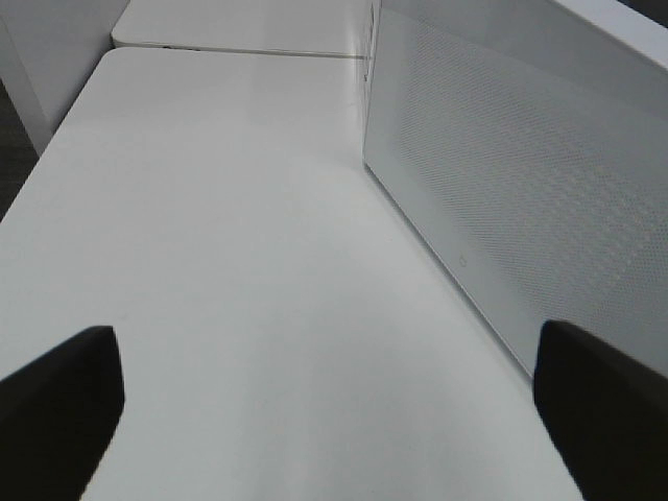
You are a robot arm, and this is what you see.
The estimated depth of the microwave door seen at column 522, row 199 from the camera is 0.334 m.
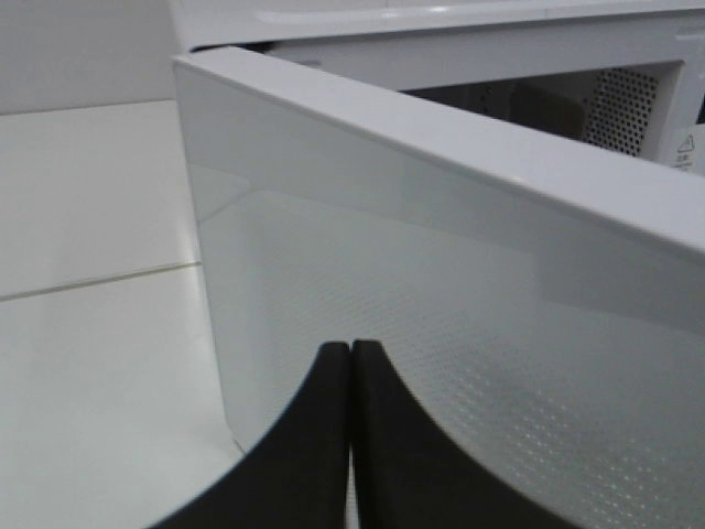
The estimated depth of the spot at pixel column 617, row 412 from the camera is 0.109 m.
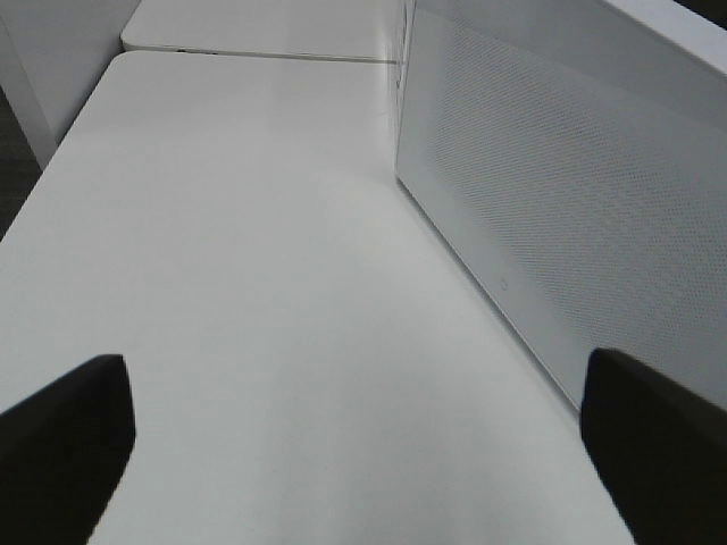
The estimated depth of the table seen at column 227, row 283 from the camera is 0.447 m.
